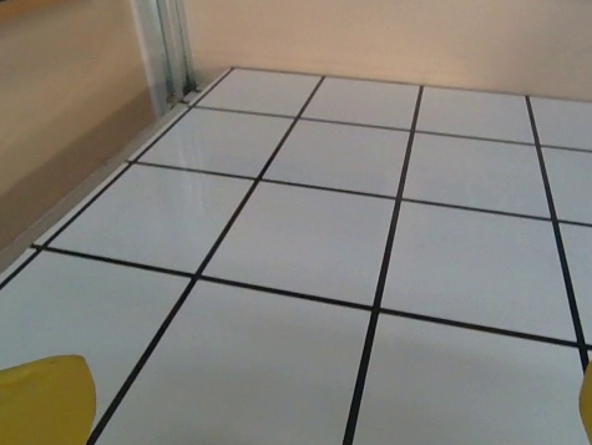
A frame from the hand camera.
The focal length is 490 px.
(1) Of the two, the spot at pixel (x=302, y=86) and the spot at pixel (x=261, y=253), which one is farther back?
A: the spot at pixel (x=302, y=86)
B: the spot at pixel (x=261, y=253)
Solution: A
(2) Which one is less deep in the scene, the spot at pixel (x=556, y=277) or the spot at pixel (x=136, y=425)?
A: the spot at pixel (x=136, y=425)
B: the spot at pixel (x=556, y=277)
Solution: A
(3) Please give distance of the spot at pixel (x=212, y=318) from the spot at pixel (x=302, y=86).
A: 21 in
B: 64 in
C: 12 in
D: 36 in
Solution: C
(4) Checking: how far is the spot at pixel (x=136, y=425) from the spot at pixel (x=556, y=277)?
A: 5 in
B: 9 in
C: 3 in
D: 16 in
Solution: B
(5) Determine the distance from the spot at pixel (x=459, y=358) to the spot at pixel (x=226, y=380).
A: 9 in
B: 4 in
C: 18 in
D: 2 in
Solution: B
